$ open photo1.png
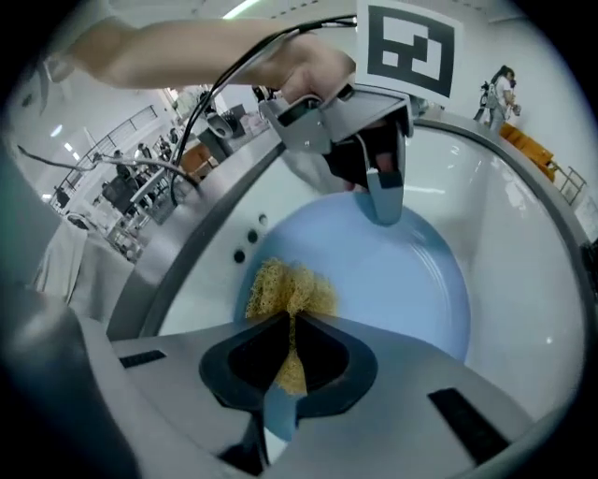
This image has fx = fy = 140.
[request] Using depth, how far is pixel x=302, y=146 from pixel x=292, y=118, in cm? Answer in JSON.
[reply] {"answer_cm": 2.8}
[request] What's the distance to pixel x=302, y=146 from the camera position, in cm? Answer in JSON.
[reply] {"answer_cm": 12.4}
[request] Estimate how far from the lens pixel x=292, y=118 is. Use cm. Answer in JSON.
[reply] {"answer_cm": 10.7}
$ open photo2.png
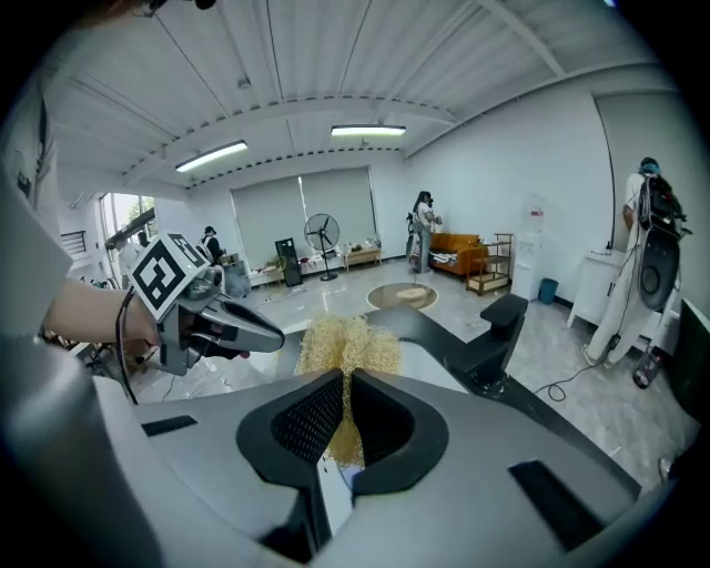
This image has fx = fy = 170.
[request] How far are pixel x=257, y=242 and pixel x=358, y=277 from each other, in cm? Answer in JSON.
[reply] {"answer_cm": 253.7}
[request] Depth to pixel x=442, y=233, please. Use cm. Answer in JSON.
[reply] {"answer_cm": 317.2}
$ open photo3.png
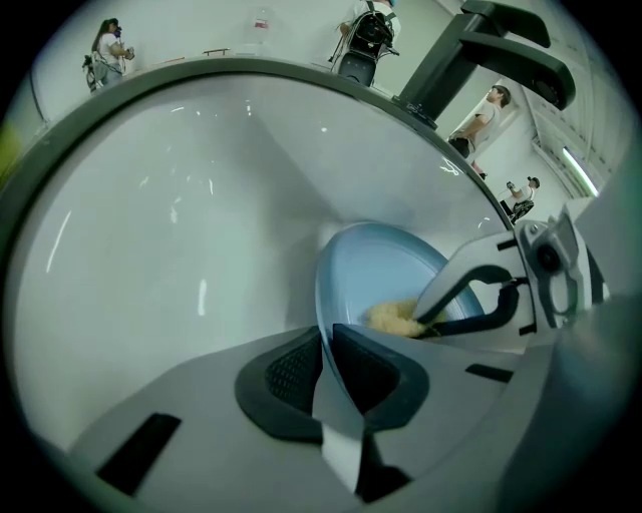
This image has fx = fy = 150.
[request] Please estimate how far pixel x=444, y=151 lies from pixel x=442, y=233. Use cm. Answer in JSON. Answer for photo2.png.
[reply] {"answer_cm": 167.1}
